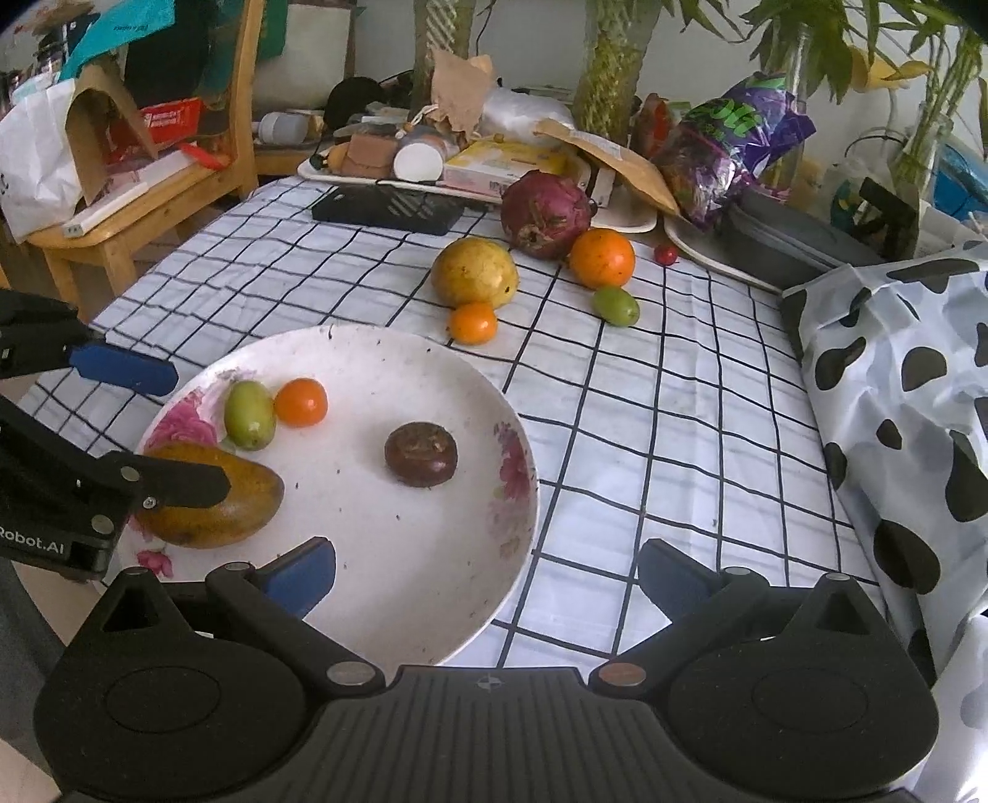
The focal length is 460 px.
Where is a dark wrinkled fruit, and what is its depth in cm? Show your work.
Location: (422, 454)
Opposite edges: (385, 455), (457, 455)
Span in the image = 457 - 385 = 72 px
True span ≈ 3.5 cm
Distance = focal length · true span / span in the image = 460 · 3.5 / 72 = 22.4 cm
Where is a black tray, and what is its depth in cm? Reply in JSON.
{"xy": [386, 209], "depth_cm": 40.7}
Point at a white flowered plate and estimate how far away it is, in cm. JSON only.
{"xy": [431, 581], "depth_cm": 19.3}
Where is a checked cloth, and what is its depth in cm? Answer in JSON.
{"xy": [649, 402], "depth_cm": 28.4}
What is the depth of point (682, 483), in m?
0.245
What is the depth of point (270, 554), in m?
0.194
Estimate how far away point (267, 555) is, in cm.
19.3
